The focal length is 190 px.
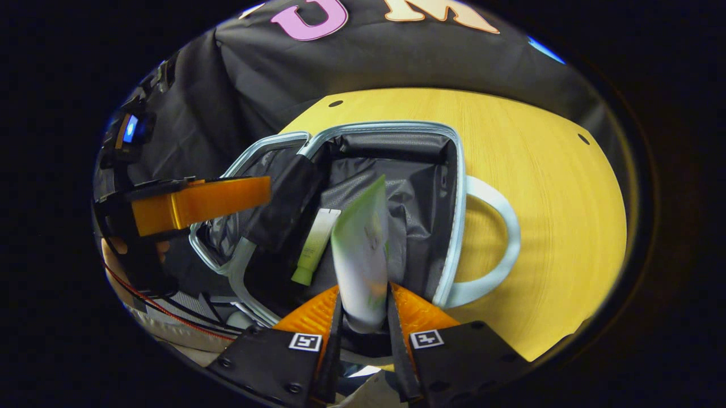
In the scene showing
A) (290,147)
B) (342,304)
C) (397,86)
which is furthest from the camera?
(397,86)

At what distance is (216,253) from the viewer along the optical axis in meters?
0.236

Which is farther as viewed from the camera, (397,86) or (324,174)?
(397,86)

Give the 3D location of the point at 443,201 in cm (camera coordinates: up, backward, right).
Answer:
(1.0, -20.8, 9.8)

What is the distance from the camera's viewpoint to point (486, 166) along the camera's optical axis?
25.2 cm

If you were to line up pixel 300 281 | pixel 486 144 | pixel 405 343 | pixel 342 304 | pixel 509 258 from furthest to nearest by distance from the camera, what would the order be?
pixel 486 144 > pixel 300 281 > pixel 509 258 > pixel 342 304 > pixel 405 343

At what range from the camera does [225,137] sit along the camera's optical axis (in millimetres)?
558

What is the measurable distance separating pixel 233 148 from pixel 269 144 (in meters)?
0.509

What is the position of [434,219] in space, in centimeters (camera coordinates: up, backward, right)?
(-1.5, -21.7, 9.0)

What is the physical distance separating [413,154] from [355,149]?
0.099m

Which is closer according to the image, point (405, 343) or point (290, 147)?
point (405, 343)

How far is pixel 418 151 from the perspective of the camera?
253 mm

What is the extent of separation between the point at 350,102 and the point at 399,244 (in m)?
0.540

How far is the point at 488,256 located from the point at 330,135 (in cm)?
31.8

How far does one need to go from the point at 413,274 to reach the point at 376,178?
17.0 cm

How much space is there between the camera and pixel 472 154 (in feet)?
0.893

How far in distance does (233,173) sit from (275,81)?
55.6cm

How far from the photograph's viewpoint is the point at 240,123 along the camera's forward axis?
1.885 ft

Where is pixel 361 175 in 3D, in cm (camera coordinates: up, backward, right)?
(6.2, -29.6, -0.4)

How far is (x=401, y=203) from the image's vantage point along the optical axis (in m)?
0.243

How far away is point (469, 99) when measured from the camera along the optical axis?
37.6cm

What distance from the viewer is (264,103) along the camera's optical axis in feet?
1.968

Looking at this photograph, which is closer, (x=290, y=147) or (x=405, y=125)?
(x=405, y=125)
